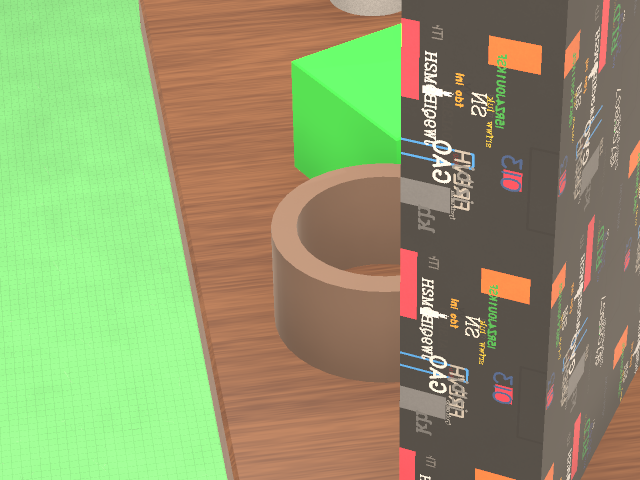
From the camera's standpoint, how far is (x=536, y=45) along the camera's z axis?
65.5 centimetres

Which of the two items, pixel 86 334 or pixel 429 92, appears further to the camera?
pixel 86 334

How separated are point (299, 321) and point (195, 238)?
4.24 inches

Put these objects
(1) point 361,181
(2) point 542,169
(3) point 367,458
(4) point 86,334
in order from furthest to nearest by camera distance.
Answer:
1. (4) point 86,334
2. (1) point 361,181
3. (3) point 367,458
4. (2) point 542,169

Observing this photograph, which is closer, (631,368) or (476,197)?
(476,197)

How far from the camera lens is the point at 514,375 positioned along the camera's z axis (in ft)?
2.40

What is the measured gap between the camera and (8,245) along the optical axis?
2062 millimetres

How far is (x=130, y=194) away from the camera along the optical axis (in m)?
2.13

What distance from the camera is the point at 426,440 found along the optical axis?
30.25 inches

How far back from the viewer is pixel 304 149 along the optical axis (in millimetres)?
997

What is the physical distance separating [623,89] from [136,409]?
1.16 meters

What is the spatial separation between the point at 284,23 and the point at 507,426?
43.8 cm

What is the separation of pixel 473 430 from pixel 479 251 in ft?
0.27

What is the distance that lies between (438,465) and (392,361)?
0.10m

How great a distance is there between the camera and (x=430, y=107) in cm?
68.5

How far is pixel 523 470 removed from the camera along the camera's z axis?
75.6 centimetres

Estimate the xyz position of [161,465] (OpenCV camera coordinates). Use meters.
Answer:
(-0.138, 0.196, 1.783)

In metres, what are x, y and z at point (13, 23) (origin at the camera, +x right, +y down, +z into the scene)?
(-0.365, -0.258, 2.442)

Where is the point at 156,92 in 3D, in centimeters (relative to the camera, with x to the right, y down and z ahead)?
(-8.7, -7.9, 109.3)

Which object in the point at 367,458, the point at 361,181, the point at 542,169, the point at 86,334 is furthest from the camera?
the point at 86,334

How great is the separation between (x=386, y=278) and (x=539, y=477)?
13.3cm

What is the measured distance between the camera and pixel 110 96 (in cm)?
229.8

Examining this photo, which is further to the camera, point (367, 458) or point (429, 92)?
point (367, 458)
